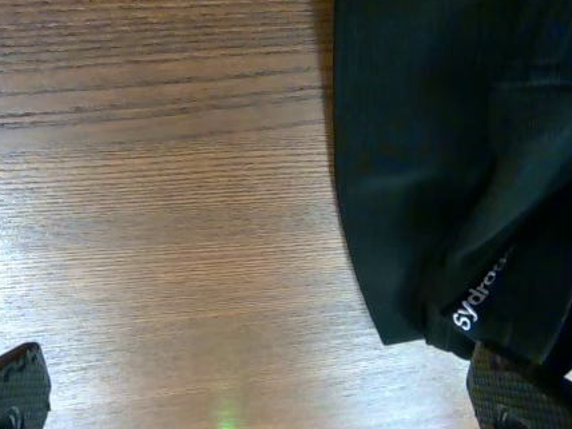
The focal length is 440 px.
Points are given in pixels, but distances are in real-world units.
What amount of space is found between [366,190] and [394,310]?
81 millimetres

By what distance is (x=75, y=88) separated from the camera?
0.14 meters

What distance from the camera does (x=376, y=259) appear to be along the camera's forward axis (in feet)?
0.69

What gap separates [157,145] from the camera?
6.29 inches

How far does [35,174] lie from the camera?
158mm

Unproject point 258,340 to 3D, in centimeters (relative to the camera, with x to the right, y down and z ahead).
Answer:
(-1.6, 7.0, 24.3)

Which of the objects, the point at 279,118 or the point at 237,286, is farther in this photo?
the point at 237,286

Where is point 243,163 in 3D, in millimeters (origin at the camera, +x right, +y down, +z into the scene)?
(-17, -20, 171)

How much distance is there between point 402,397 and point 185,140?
249mm

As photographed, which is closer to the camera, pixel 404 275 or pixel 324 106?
pixel 324 106

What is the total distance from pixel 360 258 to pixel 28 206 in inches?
5.77

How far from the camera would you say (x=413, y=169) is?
178mm

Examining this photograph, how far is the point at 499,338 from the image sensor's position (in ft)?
0.62

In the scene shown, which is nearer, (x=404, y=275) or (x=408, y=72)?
(x=408, y=72)

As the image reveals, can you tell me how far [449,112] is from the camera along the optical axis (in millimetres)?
162

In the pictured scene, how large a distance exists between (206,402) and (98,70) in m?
0.22

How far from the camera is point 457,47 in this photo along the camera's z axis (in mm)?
146

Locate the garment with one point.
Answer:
(503, 143)
